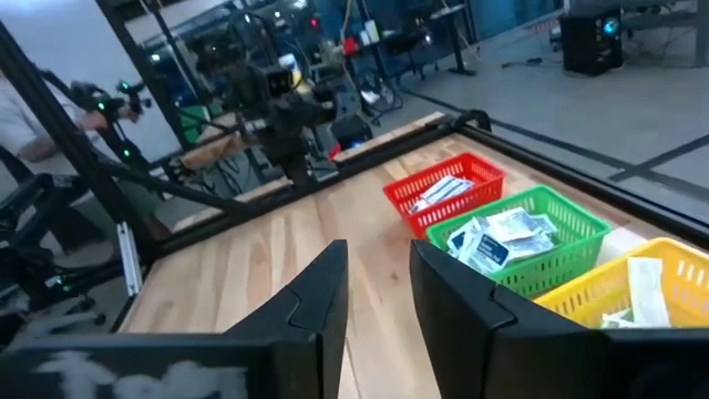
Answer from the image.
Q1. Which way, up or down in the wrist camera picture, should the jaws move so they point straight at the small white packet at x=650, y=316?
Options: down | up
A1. down

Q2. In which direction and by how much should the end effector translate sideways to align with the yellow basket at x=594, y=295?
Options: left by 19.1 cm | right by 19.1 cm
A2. right by 19.1 cm

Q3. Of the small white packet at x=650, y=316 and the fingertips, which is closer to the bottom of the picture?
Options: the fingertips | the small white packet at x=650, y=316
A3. the small white packet at x=650, y=316

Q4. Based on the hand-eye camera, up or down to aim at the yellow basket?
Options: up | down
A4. down

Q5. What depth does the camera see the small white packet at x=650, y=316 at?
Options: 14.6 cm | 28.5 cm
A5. 28.5 cm

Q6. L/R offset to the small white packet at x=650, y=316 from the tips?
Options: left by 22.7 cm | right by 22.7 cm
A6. right by 22.7 cm

